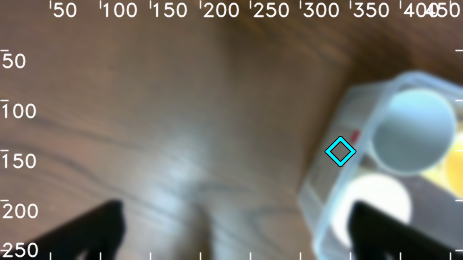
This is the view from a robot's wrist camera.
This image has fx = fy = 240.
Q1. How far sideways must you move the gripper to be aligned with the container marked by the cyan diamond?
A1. Right 11.1 centimeters

